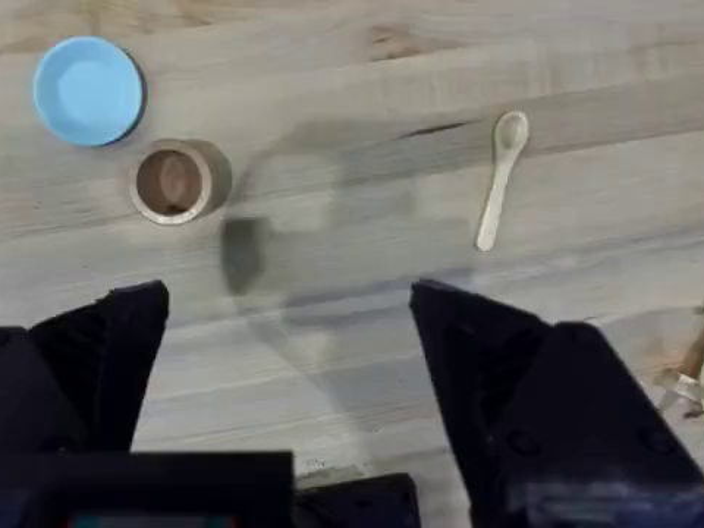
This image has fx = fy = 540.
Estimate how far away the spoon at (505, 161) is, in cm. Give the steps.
Real size ≈ 10.7 cm
Endpoints: (492, 247), (514, 111)
Size in pixels = √((514 − 492)² + (247 − 111)²) = 138 px
Distance = focal length × real size ÷ size in pixels = 540 × 10.7 ÷ 138 = 41.9 cm
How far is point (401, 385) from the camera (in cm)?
44.2
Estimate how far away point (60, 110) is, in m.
0.402
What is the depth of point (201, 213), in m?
0.368
